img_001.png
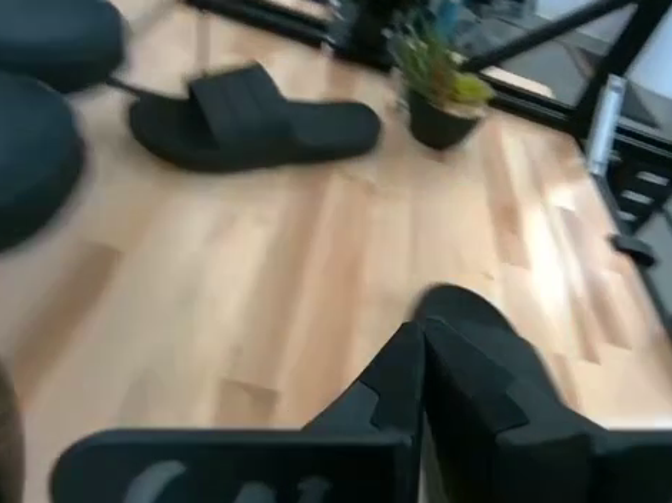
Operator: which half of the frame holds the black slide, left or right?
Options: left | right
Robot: left
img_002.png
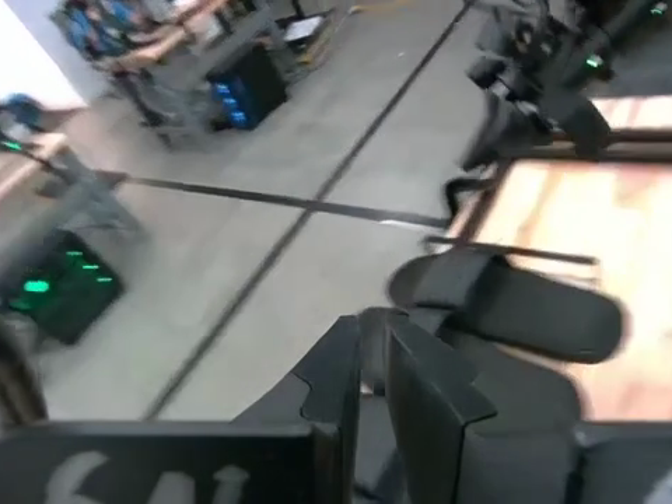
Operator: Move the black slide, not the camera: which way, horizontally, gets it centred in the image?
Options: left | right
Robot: left
